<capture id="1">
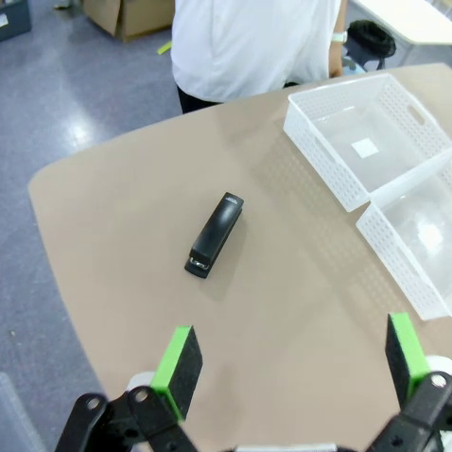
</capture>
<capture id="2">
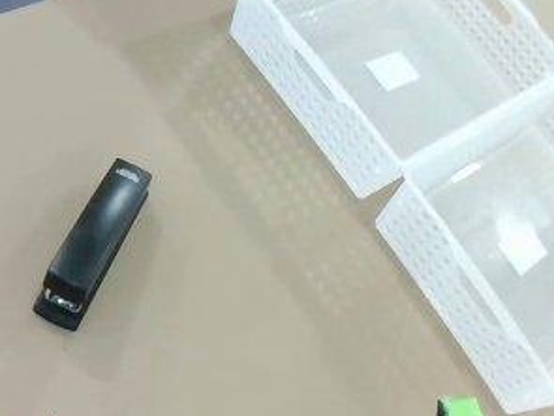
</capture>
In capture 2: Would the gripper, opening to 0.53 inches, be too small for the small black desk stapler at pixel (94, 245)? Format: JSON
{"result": true}

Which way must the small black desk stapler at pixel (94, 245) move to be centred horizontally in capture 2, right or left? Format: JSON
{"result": "right"}

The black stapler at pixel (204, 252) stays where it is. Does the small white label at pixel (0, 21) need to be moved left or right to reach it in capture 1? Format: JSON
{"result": "right"}

